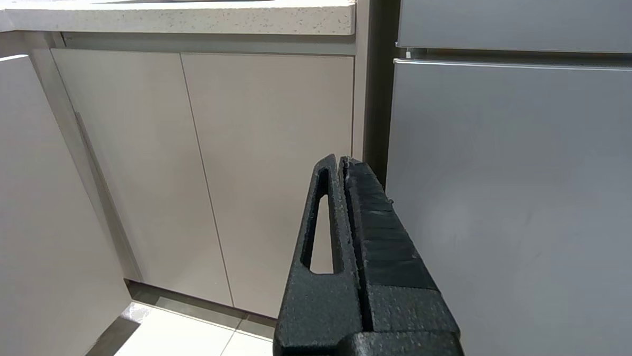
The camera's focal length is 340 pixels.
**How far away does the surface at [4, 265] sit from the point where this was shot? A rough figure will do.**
I'd estimate 631 millimeters.

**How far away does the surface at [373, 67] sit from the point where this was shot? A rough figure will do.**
I'd estimate 526 millimeters.

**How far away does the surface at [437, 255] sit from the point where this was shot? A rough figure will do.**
I'd estimate 543 millimeters.

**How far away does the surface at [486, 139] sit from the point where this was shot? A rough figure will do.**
I'd estimate 435 millimeters.

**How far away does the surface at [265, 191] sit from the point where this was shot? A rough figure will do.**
I'd estimate 690 millimeters.

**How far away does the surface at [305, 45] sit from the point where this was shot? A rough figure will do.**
I'd estimate 525 millimeters.

